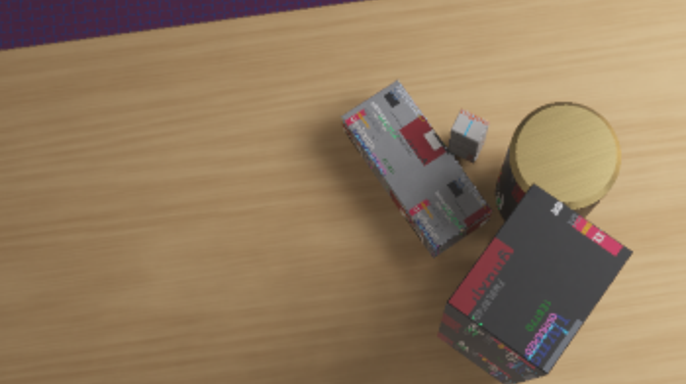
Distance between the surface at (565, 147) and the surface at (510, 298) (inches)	6.1 in
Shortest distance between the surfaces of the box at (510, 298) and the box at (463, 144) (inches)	2.9 in
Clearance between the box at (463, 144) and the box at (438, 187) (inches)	0.2 in
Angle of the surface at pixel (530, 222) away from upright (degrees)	90°
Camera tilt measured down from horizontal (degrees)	75°
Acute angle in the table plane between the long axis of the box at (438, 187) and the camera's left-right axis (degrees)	57°
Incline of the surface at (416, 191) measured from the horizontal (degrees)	0°
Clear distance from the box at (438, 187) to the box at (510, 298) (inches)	1.0 in
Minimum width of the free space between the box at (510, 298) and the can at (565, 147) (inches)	0.8 in
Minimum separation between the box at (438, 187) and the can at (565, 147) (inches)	0.4 in
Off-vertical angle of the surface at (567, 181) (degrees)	90°
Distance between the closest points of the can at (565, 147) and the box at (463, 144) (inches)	0.8 in
